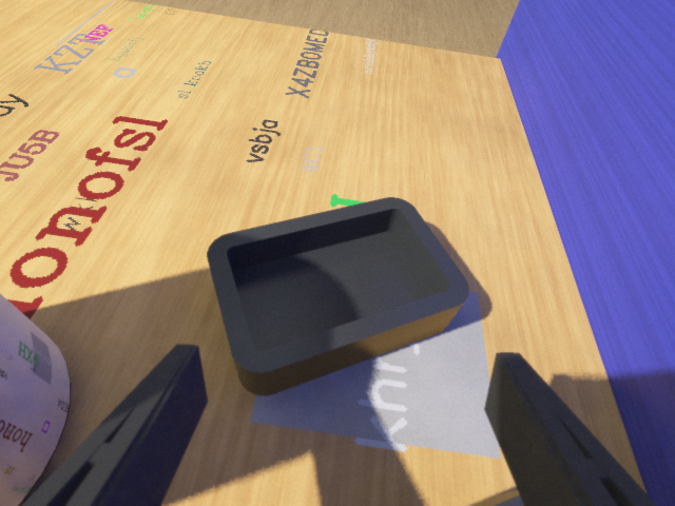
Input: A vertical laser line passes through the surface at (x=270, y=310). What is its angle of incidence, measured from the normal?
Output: 0 deg.
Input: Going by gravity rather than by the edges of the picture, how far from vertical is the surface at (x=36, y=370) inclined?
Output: 0 deg.
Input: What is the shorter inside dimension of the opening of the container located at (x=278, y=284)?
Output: 42mm.
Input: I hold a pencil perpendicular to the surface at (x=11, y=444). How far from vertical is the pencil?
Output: 90 deg.
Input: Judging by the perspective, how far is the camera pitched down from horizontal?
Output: 51 deg.
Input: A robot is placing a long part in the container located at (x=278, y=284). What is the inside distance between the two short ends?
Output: 70mm.
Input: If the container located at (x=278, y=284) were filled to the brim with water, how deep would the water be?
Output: 14mm.
